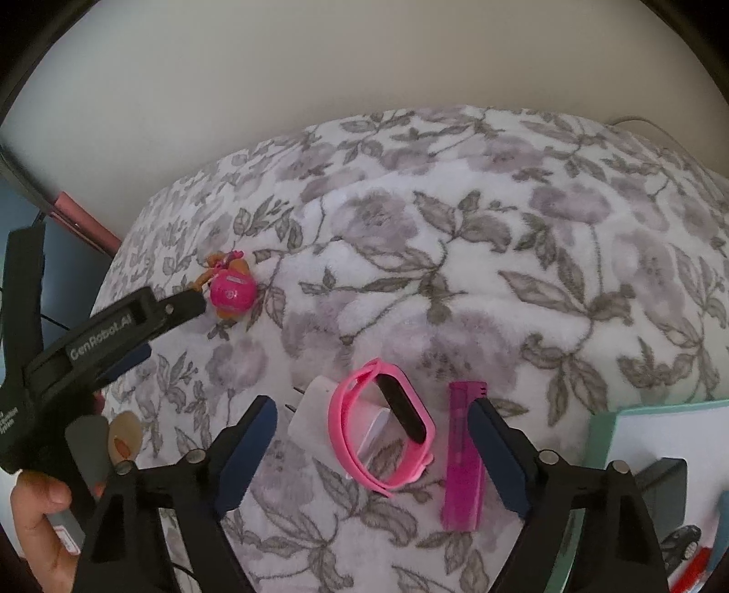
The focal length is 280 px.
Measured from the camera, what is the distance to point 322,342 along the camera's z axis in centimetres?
18.3

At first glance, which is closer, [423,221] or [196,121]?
[423,221]

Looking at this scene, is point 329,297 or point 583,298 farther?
point 329,297

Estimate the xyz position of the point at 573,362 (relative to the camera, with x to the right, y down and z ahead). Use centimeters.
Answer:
(11.1, 2.2, 12.3)

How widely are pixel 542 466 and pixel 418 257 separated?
14.7 centimetres

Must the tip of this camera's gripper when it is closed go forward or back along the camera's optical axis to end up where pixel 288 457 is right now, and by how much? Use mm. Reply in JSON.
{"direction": "forward", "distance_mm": 31}

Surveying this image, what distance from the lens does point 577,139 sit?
173 mm

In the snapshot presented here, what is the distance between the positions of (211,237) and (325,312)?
0.708 feet

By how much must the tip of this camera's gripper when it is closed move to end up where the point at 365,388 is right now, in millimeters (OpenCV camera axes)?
(-4, 1, 27)

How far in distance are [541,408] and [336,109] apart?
1.342 ft

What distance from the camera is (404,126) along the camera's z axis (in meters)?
0.248

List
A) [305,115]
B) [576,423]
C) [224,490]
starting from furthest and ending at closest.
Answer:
[305,115] → [576,423] → [224,490]

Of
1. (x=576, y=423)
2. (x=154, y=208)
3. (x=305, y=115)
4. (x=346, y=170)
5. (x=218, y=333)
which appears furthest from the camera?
(x=154, y=208)

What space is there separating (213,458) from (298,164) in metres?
0.310

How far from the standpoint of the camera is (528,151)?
185 mm

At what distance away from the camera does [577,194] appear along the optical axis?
15.6 cm

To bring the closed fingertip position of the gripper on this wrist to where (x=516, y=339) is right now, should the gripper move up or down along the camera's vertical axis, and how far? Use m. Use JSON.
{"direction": "up", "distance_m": 0.027}

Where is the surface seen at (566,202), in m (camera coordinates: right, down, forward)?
(0.146, -0.088, 0.157)

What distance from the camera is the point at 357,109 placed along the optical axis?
300mm

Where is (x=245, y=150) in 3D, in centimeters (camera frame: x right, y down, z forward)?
(-20.5, -28.3, 36.8)

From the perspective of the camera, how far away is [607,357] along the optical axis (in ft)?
0.371

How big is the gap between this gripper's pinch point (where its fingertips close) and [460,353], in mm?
57

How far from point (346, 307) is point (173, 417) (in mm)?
200

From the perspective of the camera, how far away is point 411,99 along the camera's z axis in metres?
0.268

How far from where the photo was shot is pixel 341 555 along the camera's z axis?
12.5 centimetres

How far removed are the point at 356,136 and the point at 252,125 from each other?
0.227 meters

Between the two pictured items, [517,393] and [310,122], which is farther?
[310,122]
